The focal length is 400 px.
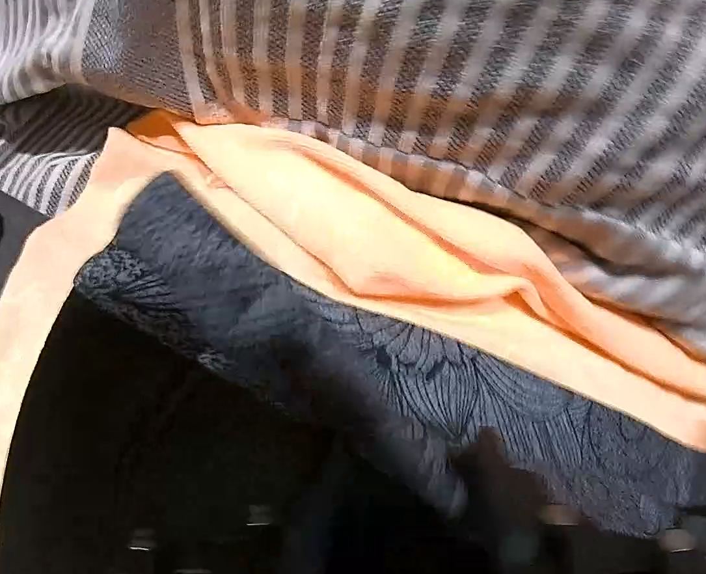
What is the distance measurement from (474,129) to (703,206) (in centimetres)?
10.1

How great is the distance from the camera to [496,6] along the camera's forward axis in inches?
3.89

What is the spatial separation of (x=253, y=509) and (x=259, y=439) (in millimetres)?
25

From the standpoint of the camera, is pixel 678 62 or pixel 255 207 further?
pixel 255 207

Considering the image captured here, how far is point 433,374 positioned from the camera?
0.15 metres

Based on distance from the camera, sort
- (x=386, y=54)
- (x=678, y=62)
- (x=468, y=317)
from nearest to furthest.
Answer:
(x=678, y=62), (x=386, y=54), (x=468, y=317)

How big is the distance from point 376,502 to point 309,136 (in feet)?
0.50

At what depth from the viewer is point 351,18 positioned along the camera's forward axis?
118 mm

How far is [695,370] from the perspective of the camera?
17.9cm

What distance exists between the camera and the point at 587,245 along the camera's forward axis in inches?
6.41

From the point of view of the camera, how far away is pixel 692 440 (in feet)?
0.58

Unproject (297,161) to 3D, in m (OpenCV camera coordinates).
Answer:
(-0.025, -0.055, 0.170)

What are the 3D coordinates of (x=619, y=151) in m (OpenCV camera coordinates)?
(0.094, -0.053, 0.117)

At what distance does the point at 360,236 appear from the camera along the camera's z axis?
0.535ft

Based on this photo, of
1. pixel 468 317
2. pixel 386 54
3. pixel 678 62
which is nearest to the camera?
pixel 678 62

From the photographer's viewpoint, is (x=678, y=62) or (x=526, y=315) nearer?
(x=678, y=62)

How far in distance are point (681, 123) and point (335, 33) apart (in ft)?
0.41

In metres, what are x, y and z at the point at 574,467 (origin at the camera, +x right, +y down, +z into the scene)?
(0.099, 0.080, 0.147)

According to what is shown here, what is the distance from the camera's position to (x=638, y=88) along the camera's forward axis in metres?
0.10

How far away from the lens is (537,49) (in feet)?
0.34

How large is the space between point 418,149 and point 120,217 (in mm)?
130

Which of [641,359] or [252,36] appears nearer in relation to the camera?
[252,36]

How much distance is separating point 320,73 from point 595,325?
170mm
